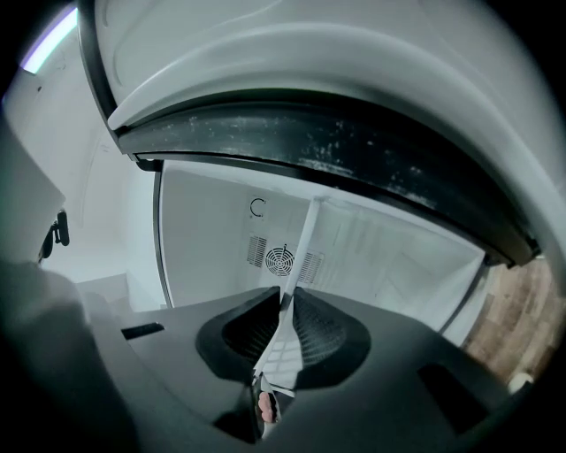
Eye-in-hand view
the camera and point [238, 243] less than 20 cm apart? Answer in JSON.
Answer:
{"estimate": false}
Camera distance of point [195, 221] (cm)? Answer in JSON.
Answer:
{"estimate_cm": 18.8}
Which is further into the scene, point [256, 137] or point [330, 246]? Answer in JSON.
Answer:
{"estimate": "point [330, 246]"}
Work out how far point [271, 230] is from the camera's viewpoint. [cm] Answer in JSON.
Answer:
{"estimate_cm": 31.9}
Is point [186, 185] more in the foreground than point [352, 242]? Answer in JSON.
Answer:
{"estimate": true}
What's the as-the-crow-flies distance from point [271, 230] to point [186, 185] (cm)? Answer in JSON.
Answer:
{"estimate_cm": 20.6}
